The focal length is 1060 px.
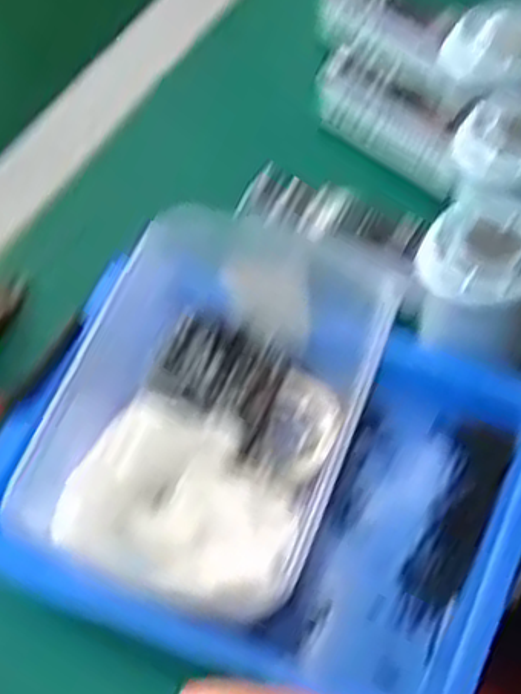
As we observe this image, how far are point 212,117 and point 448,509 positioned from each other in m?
0.523

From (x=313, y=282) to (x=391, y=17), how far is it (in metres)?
0.194

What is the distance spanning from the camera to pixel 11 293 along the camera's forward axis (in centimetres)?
51.6

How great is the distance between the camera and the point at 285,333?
49.2cm

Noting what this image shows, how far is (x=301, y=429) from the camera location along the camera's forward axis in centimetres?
47.2

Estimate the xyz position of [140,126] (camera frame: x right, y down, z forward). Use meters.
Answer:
(-0.100, -0.178, 0.911)

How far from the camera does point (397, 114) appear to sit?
0.566 metres

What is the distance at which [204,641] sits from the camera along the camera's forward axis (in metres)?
0.393

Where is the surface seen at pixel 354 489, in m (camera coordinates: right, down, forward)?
(0.042, 0.063, 0.465)

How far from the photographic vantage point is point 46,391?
0.450m

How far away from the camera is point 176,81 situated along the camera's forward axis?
0.884 m

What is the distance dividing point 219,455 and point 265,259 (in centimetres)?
10.2

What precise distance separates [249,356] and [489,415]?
111 mm

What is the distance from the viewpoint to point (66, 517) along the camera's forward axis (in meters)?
0.407

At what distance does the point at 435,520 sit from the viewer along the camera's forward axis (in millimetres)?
452

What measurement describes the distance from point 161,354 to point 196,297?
0.104ft

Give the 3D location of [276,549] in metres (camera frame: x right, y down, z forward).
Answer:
(0.006, 0.079, 0.405)

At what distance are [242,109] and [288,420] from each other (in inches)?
18.64
